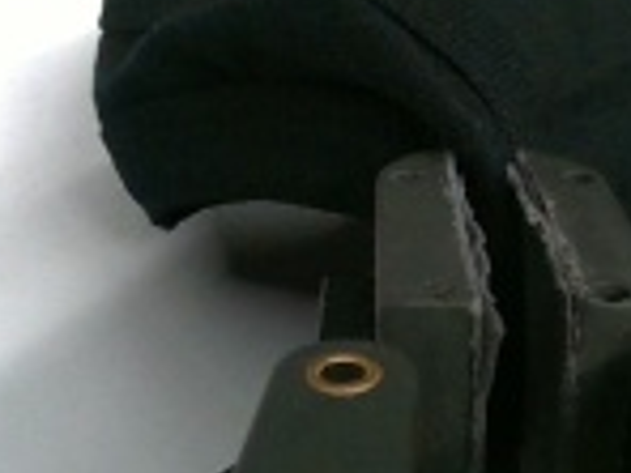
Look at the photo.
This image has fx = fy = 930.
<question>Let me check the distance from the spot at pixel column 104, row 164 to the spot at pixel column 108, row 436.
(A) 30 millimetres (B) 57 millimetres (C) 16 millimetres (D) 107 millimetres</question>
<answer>B</answer>
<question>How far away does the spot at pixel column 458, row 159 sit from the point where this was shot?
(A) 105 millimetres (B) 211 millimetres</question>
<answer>A</answer>
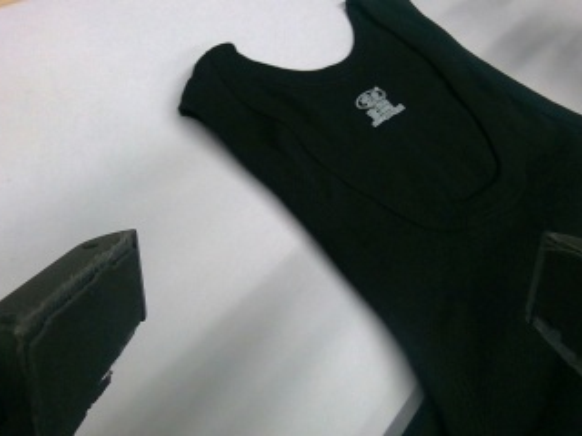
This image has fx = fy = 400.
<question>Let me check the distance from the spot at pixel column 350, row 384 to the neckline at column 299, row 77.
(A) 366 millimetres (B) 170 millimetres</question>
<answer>B</answer>
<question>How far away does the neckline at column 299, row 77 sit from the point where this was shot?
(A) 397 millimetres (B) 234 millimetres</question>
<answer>B</answer>
